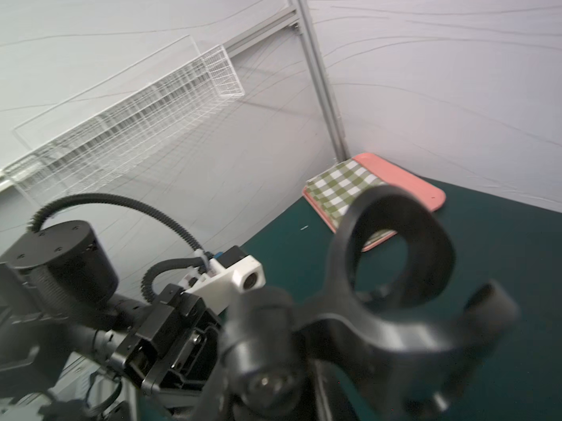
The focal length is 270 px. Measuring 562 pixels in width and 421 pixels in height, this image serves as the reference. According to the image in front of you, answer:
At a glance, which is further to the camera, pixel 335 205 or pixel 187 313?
pixel 335 205

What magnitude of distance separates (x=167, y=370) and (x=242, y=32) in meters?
0.631

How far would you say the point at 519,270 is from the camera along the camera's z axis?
15.95 inches

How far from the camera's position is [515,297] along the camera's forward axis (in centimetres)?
38.2

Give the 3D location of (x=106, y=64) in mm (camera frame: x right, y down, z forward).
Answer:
(-342, -265, 501)

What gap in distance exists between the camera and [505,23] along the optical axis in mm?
376

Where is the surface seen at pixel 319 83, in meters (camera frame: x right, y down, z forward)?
(0.099, -0.314, 0.715)

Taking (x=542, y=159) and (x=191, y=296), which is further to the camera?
(x=542, y=159)

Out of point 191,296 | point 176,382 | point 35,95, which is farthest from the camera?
point 35,95

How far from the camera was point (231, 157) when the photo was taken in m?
0.679

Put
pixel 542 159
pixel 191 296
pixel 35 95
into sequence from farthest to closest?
pixel 35 95 > pixel 542 159 > pixel 191 296

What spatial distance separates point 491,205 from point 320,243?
0.317 metres

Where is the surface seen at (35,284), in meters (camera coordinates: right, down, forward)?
(-0.191, 0.053, 0.195)

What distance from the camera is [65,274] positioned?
20.0cm

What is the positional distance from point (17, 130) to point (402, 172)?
0.790 m

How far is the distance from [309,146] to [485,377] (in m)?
0.599

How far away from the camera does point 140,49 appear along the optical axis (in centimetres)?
52.1

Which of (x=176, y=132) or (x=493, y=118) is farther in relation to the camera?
(x=176, y=132)

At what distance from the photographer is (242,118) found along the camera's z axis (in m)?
0.664

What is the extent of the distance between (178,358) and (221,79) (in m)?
0.516

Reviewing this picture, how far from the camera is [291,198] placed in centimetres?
80.3

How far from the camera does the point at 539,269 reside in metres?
0.397

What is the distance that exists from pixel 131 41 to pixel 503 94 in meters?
0.653
